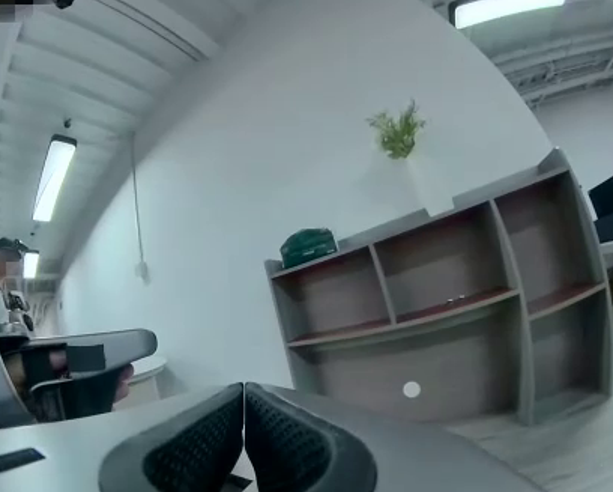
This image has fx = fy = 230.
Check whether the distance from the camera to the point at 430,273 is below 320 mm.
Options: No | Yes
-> No
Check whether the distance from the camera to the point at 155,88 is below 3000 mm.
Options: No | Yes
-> Yes
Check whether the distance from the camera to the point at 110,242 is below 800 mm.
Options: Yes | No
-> No
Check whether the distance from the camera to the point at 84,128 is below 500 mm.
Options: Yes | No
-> No
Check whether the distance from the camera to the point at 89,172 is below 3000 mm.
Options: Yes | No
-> Yes
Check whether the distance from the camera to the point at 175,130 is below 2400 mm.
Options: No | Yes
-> Yes
